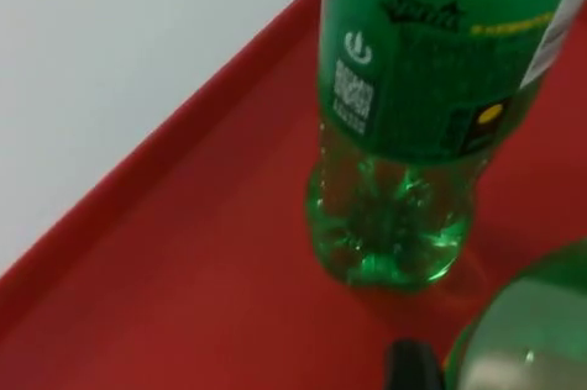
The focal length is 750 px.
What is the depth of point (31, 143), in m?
0.307
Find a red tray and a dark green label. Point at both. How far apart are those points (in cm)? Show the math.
Red tray: pixel (172, 327), depth ~ 26.7 cm
Dark green label: pixel (426, 62), depth ~ 16.3 cm
Gap in the image plane ~ 10.9 cm
Depth gap = 26.7 - 16.3 = 10.4 cm
Straight-line distance = sqrt(gap in the image plane**2 + depth gap**2) = sqrt(10.9**2 + 10.4**2) = 15.1 cm
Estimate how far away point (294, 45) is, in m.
0.336
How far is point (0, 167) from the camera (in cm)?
30.0
